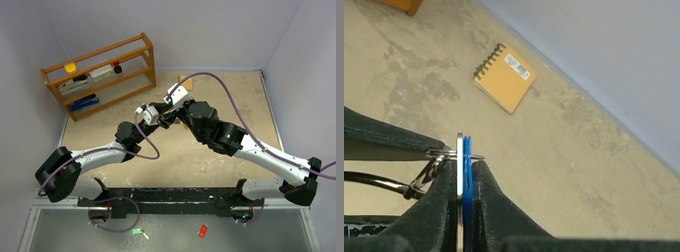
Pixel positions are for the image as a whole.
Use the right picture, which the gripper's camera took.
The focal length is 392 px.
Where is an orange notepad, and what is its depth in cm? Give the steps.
Pixel: (506, 78)
Edges: (486, 60), (525, 94)
Size in the image = √((525 - 486)² + (94 - 60)²) = 52 px
Actual size ≈ 8.4 cm
Distance from the camera = focal length · actual size / size in the image = 392 · 8.4 / 52 = 63.3 cm
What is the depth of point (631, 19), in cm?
61.5
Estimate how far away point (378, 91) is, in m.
0.532
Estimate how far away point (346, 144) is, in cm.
13.8
